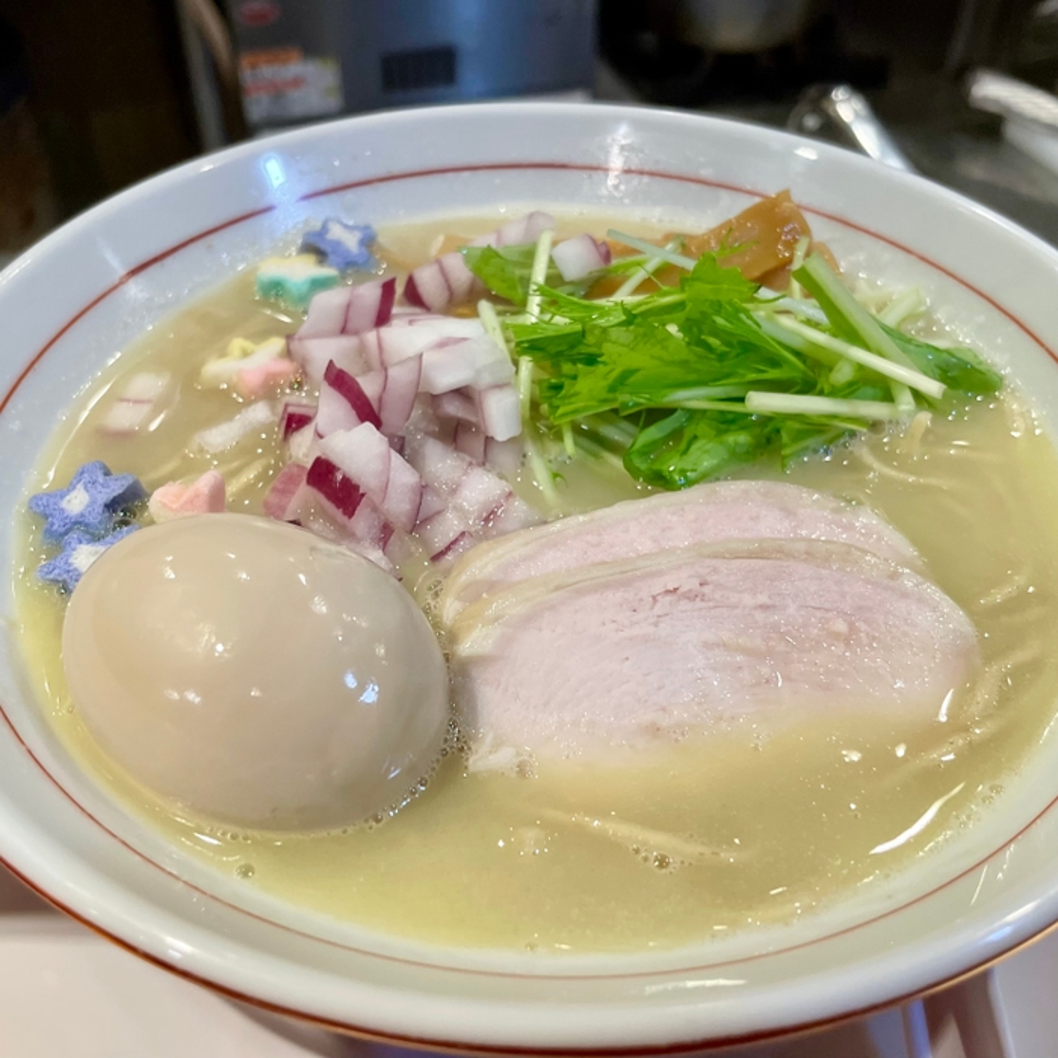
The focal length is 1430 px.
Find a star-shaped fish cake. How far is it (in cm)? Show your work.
Position in the image: (85, 502)
Endpoints: (44, 519), (138, 481)
Size in the image = sqrt((138 - 44)^2 + (519 - 481)^2) = 101 px
Physical size: about 1.6 cm
Distance from the camera = focal length * physical size / size in the image = 1430 * 1.6 / 101 = 22.7 cm
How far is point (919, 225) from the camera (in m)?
0.27
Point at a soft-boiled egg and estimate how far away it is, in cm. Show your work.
Position in the image: (256, 671)
Endpoints: (71, 605), (443, 741)
Size in the image = sqrt((443 - 71)^2 + (741 - 605)^2) = 396 px
Physical size: about 5.0 cm
Distance from the camera = focal length * physical size / size in the image = 1430 * 5.0 / 396 = 18.1 cm
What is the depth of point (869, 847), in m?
0.19
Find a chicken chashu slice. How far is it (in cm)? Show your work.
Position in the image: (703, 649)
Endpoints: (454, 671), (966, 617)
Size in the image = sqrt((966 - 454)^2 + (671 - 617)^2) = 515 px
Physical size: about 7.5 cm
Distance from the camera = focal length * physical size / size in the image = 1430 * 7.5 / 515 = 20.8 cm
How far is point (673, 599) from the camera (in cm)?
20.9
